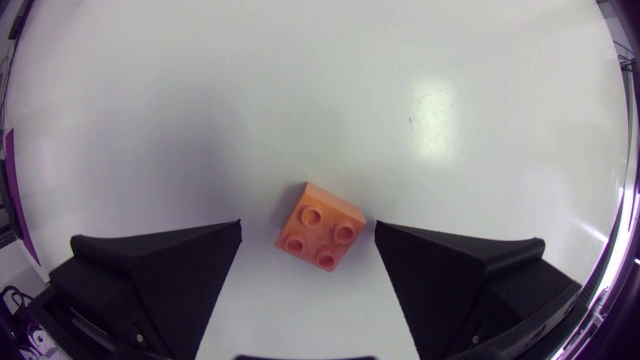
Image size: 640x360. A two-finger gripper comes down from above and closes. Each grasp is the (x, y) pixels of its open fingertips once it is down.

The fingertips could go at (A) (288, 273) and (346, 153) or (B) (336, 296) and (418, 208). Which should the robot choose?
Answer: A

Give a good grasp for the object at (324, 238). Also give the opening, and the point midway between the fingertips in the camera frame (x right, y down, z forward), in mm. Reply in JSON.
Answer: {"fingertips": [[271, 197], [363, 245]], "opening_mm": 54, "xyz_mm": [4, 28, 113]}

